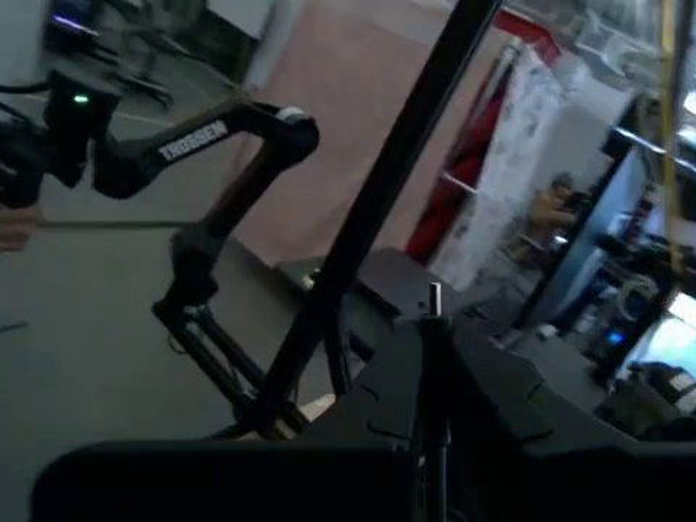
### Compute the depth of the spot at <171, 287> in camera coordinates. Round it. Spell it out.
seventy-eight centimetres

### What's the distance from my viewpoint to the spot at <154, 267>? Round it. Spell it out.
two hundred thirty-three centimetres

### Could you estimate how far the spot at <129, 181> is from the camera? Round it. Spell it out.
fifty-eight centimetres

### For my depth test, please say which of the spot at <686, 268> and the spot at <80, 213> is the farther object.
the spot at <80, 213>

### If I'm looking through this camera, how far away is the spot at <470, 192>? Round it. Spell it out.
two hundred eighteen centimetres

### What distance is there between the spot at <686, 268> and the spot at <171, 287>? Round it. Spell it out.
one hundred centimetres

